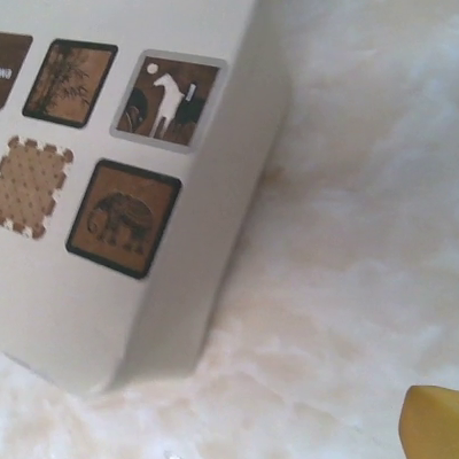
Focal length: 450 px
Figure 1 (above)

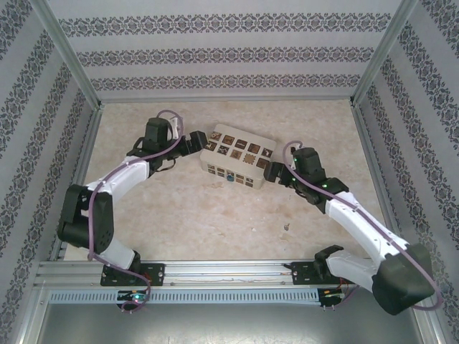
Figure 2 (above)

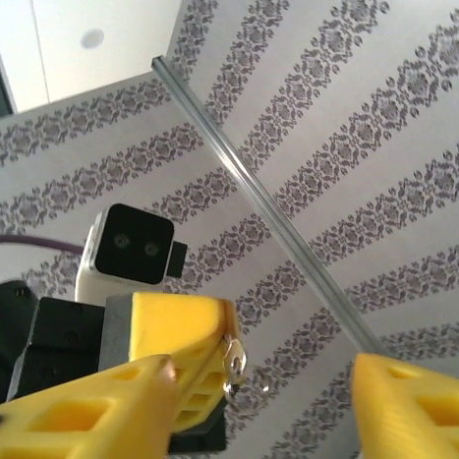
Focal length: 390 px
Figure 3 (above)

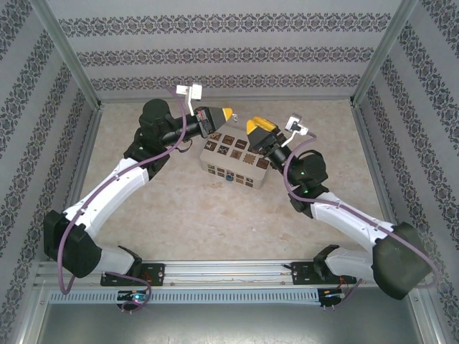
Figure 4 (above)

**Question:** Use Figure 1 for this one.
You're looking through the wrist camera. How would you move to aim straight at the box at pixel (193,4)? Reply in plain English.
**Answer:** Adjust 0.5 centimetres right and 7.8 centimetres up.

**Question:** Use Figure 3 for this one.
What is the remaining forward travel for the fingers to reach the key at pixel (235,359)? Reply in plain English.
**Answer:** That'd be 4.3 centimetres.

